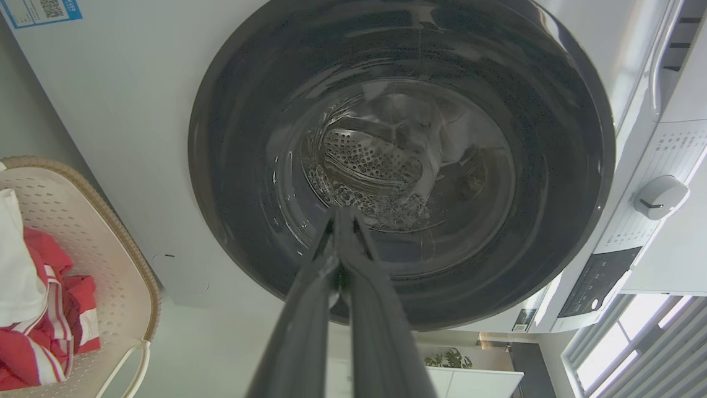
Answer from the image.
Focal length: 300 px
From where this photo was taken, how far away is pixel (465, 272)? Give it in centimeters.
45.0 centimeters
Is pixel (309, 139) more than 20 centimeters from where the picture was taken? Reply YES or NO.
YES
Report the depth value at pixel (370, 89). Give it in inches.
13.8 inches
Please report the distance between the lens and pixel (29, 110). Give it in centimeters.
38.1 centimeters
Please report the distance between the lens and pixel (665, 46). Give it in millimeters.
290 millimeters
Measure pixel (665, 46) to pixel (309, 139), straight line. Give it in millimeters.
383 millimeters
